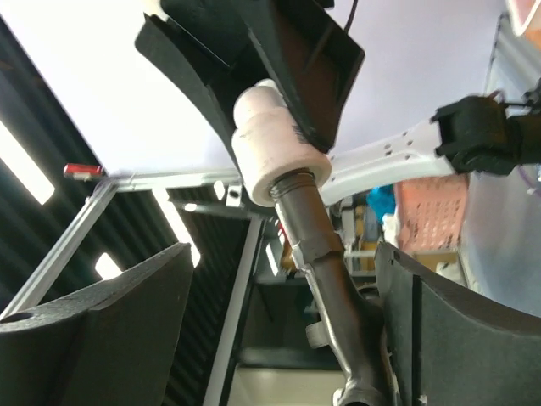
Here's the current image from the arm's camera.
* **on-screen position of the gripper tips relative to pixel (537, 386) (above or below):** Above.
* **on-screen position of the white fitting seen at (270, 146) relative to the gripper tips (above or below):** Above.
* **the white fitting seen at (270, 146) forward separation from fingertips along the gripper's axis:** 3 cm.
